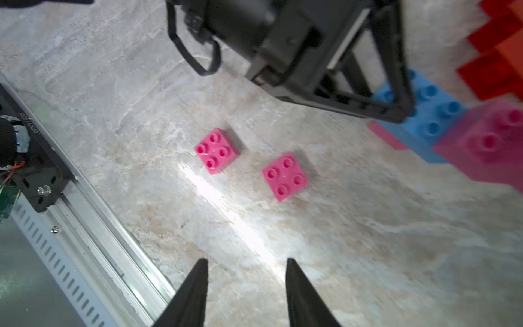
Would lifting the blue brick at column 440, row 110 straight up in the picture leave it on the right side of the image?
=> Yes.
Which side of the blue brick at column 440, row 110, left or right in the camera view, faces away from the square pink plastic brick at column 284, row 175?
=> Right.
